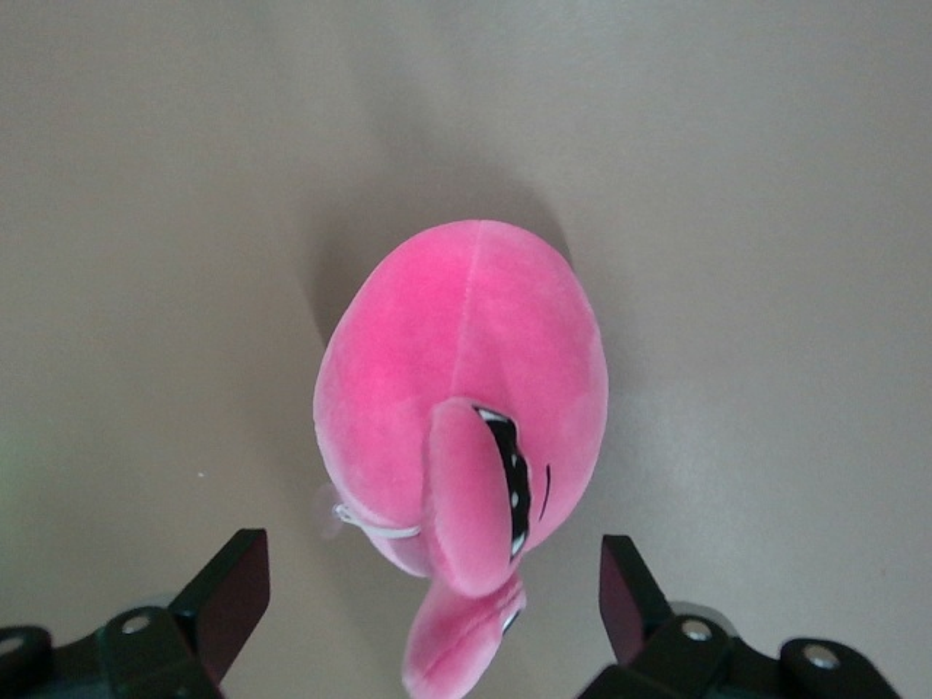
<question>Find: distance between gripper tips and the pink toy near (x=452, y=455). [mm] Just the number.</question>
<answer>33</answer>
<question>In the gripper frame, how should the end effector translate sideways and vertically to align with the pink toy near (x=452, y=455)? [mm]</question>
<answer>5 right and 33 up</answer>
